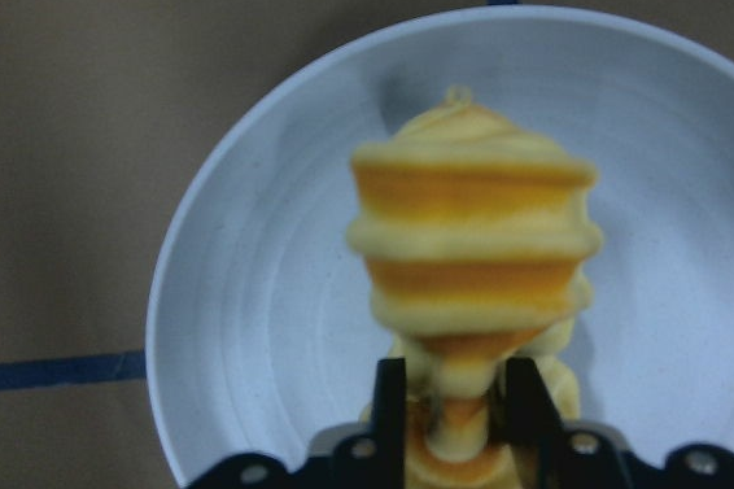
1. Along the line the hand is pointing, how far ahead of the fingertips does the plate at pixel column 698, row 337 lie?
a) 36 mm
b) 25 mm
b
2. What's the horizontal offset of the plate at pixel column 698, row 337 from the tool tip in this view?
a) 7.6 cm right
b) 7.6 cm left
a
